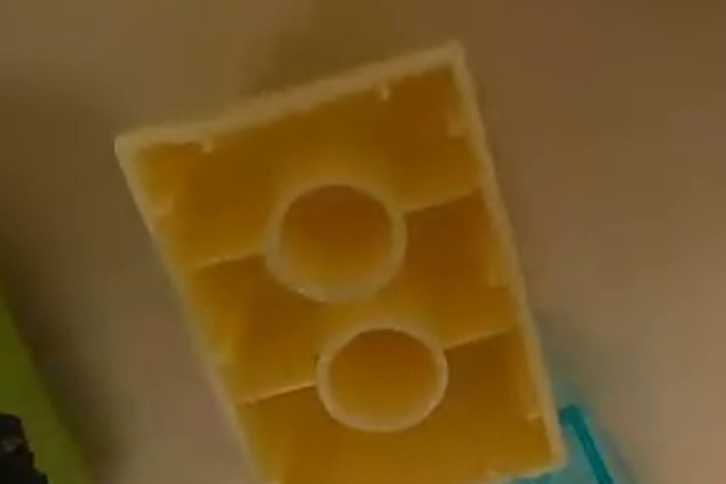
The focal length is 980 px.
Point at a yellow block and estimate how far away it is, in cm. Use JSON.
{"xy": [330, 230], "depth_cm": 9.6}
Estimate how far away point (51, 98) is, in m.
0.109
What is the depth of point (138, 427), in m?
0.123
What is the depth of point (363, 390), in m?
0.100
